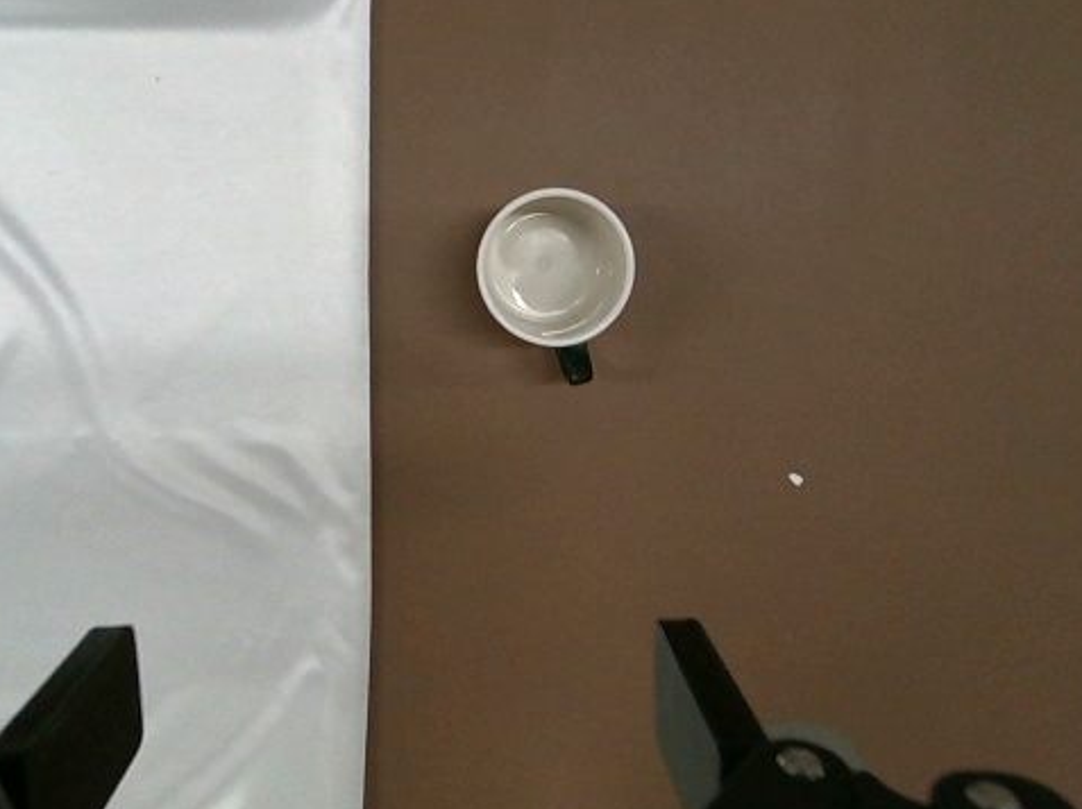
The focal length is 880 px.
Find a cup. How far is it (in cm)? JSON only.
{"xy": [554, 257], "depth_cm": 60.7}
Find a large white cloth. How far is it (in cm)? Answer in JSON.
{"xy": [51, 356], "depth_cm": 62.2}
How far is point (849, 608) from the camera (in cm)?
62.5
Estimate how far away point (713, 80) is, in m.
0.60
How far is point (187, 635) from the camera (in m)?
0.64
